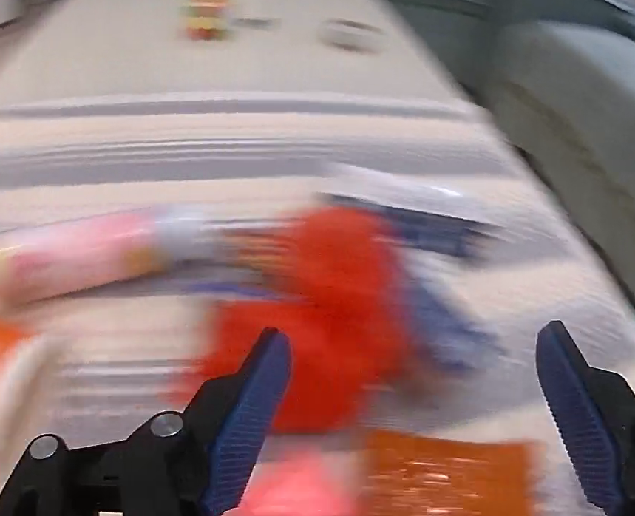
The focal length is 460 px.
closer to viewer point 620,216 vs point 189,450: Point 189,450
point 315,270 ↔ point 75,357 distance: 17.4cm
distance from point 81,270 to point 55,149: 20.1cm
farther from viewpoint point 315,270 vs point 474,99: Point 474,99
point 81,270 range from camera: 28.0cm
